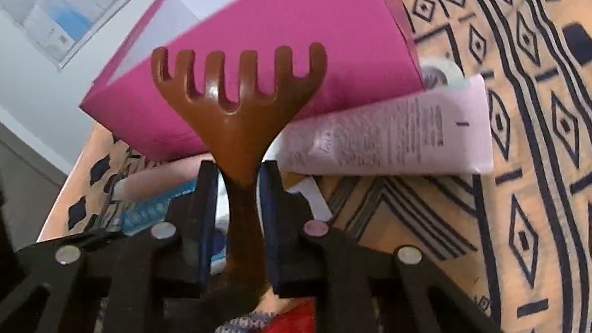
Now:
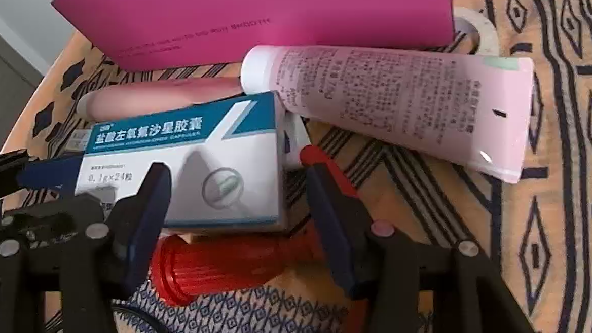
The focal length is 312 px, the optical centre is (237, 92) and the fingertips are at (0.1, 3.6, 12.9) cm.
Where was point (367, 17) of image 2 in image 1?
[347, 83]
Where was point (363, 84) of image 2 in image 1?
[351, 134]
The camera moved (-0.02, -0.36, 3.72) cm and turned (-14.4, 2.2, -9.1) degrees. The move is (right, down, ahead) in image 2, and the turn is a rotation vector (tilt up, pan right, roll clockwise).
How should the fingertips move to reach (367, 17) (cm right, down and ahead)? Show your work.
Same point in image 1: (347, 83)
Lens distortion: too large to triangulate
Estimated depth ≈ 13.8 cm
Right of the camera ≈ 6.3 cm
Down from the camera ≈ -3.6 cm
Offset = (right, down, depth) - fingertips = (6.3, -3.6, 13.8) - (0.1, 3.6, 12.9) = (6.2, -7.2, 0.9) cm
Between the fingers? no
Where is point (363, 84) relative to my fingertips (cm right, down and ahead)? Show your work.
Same point in image 1: (351, 134)
Lens distortion: small
With the camera's turn undone = (351, 134) rotated by (14.4, -2.2, 9.1) degrees = (335, 72)
Disparity in x = 335 - 363 = -28 px
Pixels from centre = 335 - 237 = 98 px
Depth = (focal length × move right - pixels from centre × move ahead) / disparity = (312 × (-0.02) - 98 × 3.72) / (-28) = (-6.24 - 364.56) / (-28) = -370.8 / (-28) = 13.2 cm
Right of the camera ≈ 5.7 cm
Down from the camera ≈ -0.3 cm
Offset = (right, down, depth) - fingertips = (5.7, -0.3, 13.2) - (0.1, 3.6, 12.9) = (5.6, -3.9, 0.3) cm
Between the fingers? no
